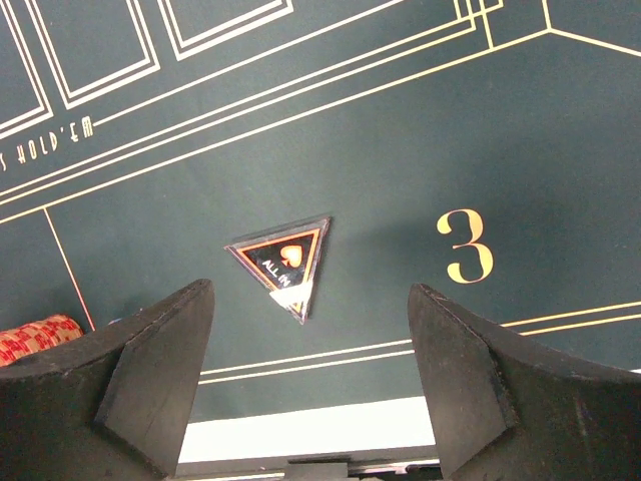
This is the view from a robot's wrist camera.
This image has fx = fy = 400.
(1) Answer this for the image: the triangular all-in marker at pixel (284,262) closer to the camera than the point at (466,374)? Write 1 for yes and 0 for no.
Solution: 0
